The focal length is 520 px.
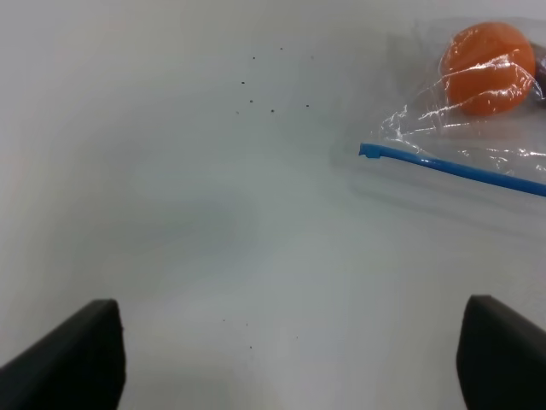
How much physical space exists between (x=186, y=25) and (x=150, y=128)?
120mm

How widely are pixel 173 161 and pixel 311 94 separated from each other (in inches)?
5.13

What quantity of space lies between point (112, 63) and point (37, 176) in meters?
0.125

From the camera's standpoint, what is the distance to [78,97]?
0.454 meters

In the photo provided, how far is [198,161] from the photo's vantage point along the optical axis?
0.421 m

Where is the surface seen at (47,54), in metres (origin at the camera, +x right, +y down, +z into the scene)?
(-0.203, -0.133, 0.473)

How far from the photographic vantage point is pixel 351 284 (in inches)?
14.43

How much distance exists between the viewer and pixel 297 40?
47.1 cm

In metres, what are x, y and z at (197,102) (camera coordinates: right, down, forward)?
(-0.064, -0.085, 0.446)

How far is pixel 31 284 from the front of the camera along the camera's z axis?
0.378 m

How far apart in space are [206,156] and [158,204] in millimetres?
55

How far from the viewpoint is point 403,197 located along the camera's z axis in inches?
15.77

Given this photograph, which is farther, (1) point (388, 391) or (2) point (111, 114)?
(2) point (111, 114)

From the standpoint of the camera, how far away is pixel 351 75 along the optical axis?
0.452 meters

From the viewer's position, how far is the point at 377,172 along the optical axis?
1.352 feet

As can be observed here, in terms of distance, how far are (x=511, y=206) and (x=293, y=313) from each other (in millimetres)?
186

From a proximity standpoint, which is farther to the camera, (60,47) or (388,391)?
(60,47)

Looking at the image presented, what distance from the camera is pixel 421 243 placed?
0.381m

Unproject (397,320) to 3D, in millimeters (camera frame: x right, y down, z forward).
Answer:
(84, 80, 350)

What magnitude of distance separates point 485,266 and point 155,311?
0.234m
